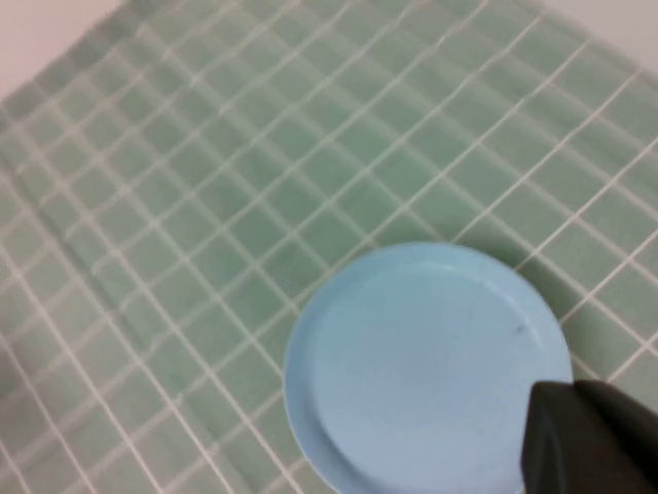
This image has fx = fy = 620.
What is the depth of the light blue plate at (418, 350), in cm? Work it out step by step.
True size: about 19.3 cm
Edge pixels: (285, 368), (570, 368)
Size in the image = 570 - 285 = 285 px
Distance = focal length * true size / size in the image = 620 * 19.3 / 285 = 42.0 cm
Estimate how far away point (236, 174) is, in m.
0.54
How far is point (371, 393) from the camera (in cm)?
44.4
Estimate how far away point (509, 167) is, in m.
0.49
